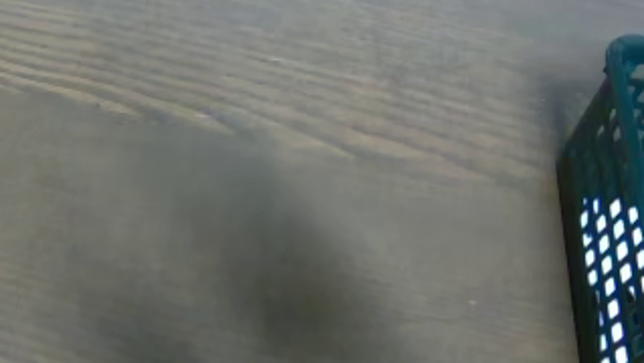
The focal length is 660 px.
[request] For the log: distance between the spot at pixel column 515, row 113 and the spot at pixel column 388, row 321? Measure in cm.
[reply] 17.9 cm
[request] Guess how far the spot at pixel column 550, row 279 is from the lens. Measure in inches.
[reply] 15.4 in
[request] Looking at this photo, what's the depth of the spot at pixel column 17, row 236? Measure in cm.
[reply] 34.1 cm
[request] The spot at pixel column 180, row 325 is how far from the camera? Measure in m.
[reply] 0.331 m
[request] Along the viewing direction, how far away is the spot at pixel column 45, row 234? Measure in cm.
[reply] 34.5 cm
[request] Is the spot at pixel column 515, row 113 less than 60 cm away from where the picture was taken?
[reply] yes
